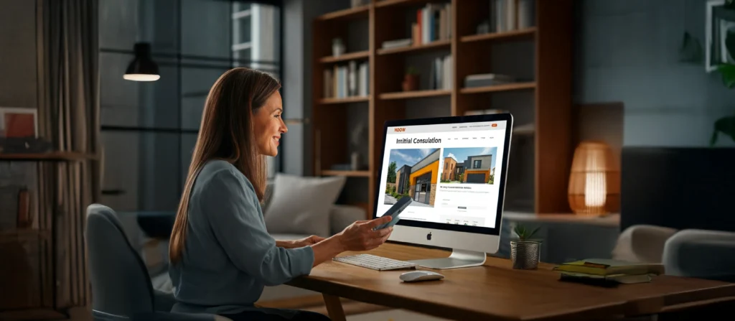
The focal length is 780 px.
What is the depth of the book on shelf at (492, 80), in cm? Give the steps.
Endpoints: (464, 82), (515, 78)
Actual size: about 31.1 cm
Size in pixels = sqrt((515 - 464)^2 + (82 - 78)^2) = 51 px
Distance from the camera = focal length * actual size / size in pixels = 780 * 31.1 / 51 = 475.6 cm
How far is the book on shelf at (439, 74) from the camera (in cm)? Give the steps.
Endpoints: (441, 56), (441, 89)
Actual size: about 21.8 cm
Size in pixels = 89 - 56 = 33 px
Distance from the camera = focal length * actual size / size in pixels = 780 * 21.8 / 33 = 515.3 cm
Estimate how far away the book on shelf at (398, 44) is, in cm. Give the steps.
Endpoints: (381, 45), (411, 41)
Actual size: about 21.5 cm
Size in pixels = sqrt((411 - 381)^2 + (45 - 41)^2) = 30 px
Distance from the camera = focal length * actual size / size in pixels = 780 * 21.5 / 30 = 559.0 cm
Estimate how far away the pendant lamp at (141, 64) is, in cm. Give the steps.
Endpoints: (141, 41), (141, 81)
Actual size: about 28.5 cm
Size in pixels = 81 - 41 = 40 px
Distance from the camera = focal length * actual size / size in pixels = 780 * 28.5 / 40 = 555.8 cm
